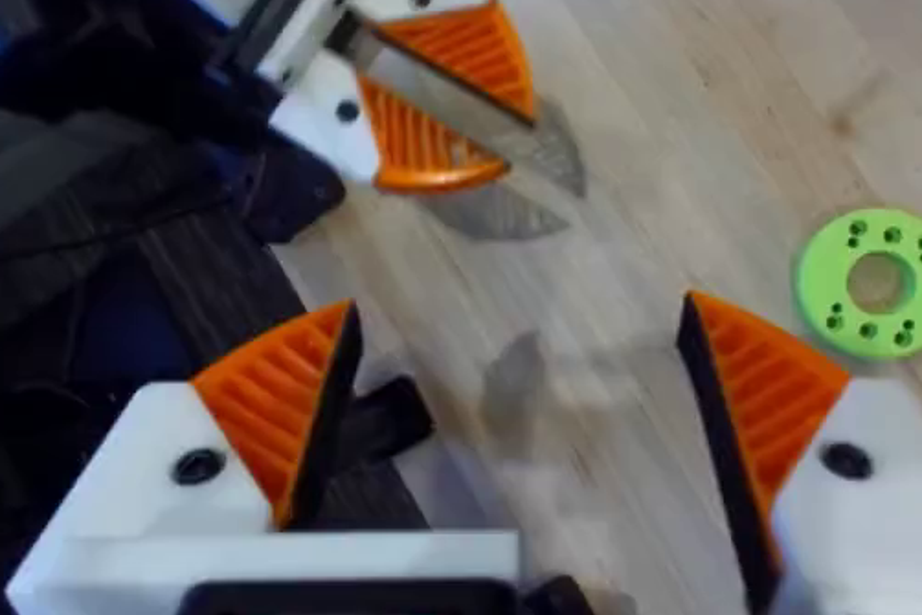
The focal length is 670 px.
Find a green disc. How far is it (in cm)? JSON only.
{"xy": [893, 234], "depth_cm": 39.9}
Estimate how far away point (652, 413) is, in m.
0.435
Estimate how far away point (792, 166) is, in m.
0.423
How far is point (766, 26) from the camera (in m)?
0.428
